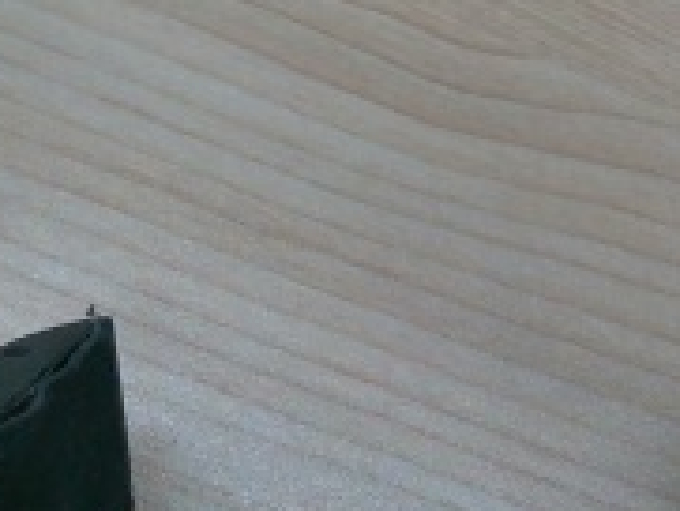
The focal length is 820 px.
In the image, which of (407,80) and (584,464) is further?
(407,80)

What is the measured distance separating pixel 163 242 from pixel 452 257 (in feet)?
0.14

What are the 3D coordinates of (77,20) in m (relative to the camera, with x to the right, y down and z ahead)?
(-0.042, -0.038, 0.141)

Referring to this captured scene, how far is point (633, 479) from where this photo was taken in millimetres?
106

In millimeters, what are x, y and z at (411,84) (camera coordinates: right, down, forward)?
(12, -29, 138)

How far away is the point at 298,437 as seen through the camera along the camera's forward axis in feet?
0.35

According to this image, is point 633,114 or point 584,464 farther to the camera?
point 633,114

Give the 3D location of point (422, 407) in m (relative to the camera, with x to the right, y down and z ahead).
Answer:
(0.011, 0.021, 0.110)

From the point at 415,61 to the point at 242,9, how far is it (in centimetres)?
3.1

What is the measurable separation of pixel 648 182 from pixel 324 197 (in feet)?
0.18

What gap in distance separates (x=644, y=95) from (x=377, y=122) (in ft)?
0.16

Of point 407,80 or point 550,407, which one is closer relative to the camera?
point 550,407

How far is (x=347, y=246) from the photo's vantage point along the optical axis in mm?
122

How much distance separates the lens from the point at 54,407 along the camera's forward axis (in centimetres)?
7.2

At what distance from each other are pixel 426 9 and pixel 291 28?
2.5 centimetres

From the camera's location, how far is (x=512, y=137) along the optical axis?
0.13 m

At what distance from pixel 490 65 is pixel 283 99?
0.04 metres

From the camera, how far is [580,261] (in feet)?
0.40

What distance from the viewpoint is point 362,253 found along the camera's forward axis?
0.12 meters

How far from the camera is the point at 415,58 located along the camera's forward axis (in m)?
0.14

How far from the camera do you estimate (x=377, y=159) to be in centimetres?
13.0
